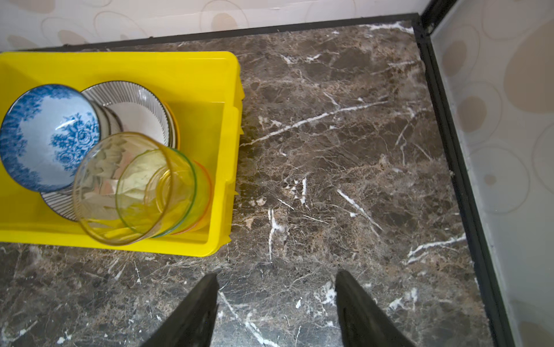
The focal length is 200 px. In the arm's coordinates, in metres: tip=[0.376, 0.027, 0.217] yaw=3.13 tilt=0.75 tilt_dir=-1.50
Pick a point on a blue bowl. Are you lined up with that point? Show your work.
Blue bowl: pixel (50, 124)
Where the gripper would land if it went straight down: (285, 247)
Offset right in the image ≈ -0.301 m
Offset up in the image ≈ 0.148 m
Image right, in the arm's axes = (cos(yaw), sin(yaw)) = (cos(3.13), sin(3.13)) = (-1.000, 0.012)
Image up, in the arm's axes = (-sin(yaw), cos(yaw)) = (-0.012, -1.000)
Move = offset right · image right + offset up · image up = -0.301 · (-1.000, 0.012) + 0.148 · (-0.012, -1.000) = (0.299, -0.152) m
Goal = tip + move = (0.376, 0.027) + (0.299, -0.152) = (0.675, -0.125) m
Distance to move = √(0.299² + (-0.152)²) = 0.335 m
Lined up (within 0.02 m)? 0.335 ≥ 0.02, so no
